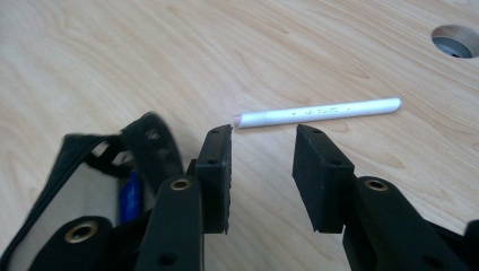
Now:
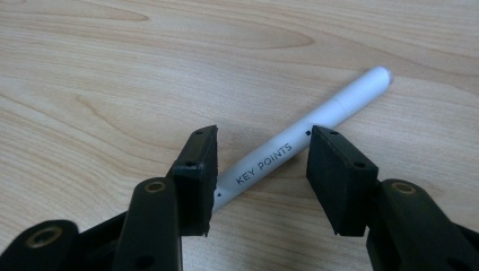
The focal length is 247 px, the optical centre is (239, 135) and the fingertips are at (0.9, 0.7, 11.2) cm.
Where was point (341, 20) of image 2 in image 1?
[388, 75]
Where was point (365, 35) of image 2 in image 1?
[397, 86]
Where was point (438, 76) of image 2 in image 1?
[427, 119]
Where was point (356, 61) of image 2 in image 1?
[386, 94]
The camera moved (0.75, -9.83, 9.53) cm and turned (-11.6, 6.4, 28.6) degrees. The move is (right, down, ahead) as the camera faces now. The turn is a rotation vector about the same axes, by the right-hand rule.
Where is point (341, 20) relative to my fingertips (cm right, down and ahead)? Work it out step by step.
Same point in image 1: (388, 75)
Lens distortion: small
With the camera's turn undone = (388, 75) rotated by (11.6, -6.4, -28.6) degrees = (306, -37)
Disparity in y = -37 - 20 = -57 px
Pixels from centre = -37 - 135 = -172 px
Depth = (focal length * move down - pixels from centre * move ahead) / disparity = (247 * (-9.83) - (-172) * 9.53) / (-57) = (-2428.01 - (-1639.16)) / (-57) = -788.85 / (-57) = 13.8 cm
Right of the camera = (x - centre x) * depth / focal length = (341 - 239) * 13.8 / 247 = 5.7 cm
Down from the camera = (y - centre y) * depth / focal length = (20 - 135) * 13.8 / 247 = -6.4 cm
From the fingertips = (right, down, depth) - fingertips = (5.7, -6.4, 13.8) - (0.9, 0.7, 11.2) = (4.8, -7.1, 2.6) cm
Would the fingertips close on that exact spot? no
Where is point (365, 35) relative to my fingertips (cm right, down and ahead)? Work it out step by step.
Same point in image 1: (397, 86)
Lens distortion: small
With the camera's turn undone = (397, 86) rotated by (11.6, -6.4, -28.6) degrees = (318, -30)
Disparity in y = -30 - 35 = -65 px
Pixels from centre = -30 - 135 = -165 px
Depth = (focal length * move down - pixels from centre * move ahead) / disparity = (247 * (-9.83) - (-165) * 9.53) / (-65) = (-2428.01 - (-1572.45)) / (-65) = -855.56 / (-65) = 13.2 cm
Right of the camera = (x - centre x) * depth / focal length = (365 - 239) * 13.2 / 247 = 6.7 cm
Down from the camera = (y - centre y) * depth / focal length = (35 - 135) * 13.2 / 247 = -5.3 cm
From the fingertips = (right, down, depth) - fingertips = (6.7, -5.3, 13.2) - (0.9, 0.7, 11.2) = (5.8, -6.0, 2.0) cm
Would the fingertips close on that exact spot? no
